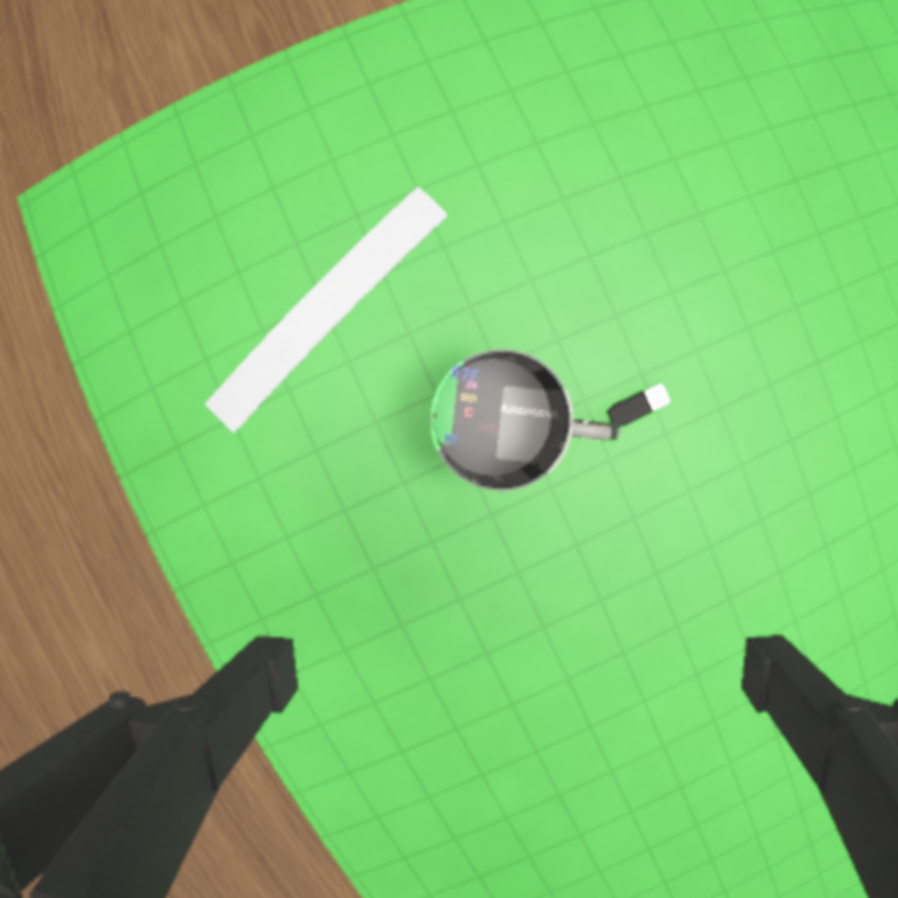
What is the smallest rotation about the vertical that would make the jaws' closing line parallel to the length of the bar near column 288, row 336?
45°
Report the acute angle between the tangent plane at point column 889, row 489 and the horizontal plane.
0°
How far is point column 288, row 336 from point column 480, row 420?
124mm
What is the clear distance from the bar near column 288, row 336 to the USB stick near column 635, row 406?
151mm
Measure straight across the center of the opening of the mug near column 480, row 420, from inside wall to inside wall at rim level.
69mm
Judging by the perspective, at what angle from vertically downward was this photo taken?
4°
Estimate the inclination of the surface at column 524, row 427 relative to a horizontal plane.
0°
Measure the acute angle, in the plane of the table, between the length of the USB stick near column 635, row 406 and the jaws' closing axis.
25°
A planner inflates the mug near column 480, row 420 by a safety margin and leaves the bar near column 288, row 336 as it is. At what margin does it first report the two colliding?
70mm
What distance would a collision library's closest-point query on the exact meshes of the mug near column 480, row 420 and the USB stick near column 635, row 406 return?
15mm
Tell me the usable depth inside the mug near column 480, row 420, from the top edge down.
59mm
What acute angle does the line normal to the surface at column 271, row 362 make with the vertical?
0°
